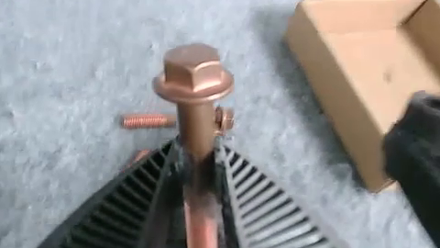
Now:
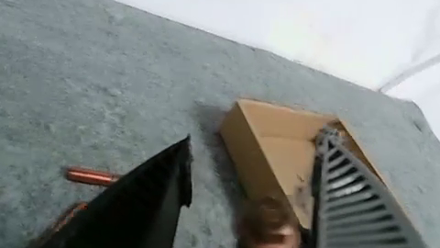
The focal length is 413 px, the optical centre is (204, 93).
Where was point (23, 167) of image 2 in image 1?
[76, 124]
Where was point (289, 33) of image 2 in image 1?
out of view
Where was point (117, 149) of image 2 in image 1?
hidden
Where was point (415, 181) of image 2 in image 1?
out of view
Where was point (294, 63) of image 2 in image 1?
out of view
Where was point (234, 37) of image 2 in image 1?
out of view
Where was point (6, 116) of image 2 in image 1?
[51, 72]
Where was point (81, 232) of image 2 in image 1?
on the gripper
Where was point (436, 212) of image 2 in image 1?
out of view
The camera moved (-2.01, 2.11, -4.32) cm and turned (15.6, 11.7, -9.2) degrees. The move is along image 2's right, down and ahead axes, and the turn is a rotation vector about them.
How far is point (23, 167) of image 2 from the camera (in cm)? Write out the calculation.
Same point in image 1: (76, 124)
Lens distortion: small
With the camera's turn undone = (76, 124) rotated by (-15.6, -11.7, 9.2) degrees = (-49, 219)
Shift in x = -49 - 23 = -72 px
Pixels from centre = -49 - 204 = -253 px
Depth = (focal length · move right - pixels from centre · move ahead) / shift = (413 · (-2.01) - (-253) · (-4.32)) / (-72) = (-830.13 - 1092.96) / (-72) = -1923.09 / (-72) = 26.7 cm
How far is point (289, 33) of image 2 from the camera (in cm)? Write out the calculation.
Same point in image 1: out of view, so can't triangulate
Depth ≈ 59.1 cm
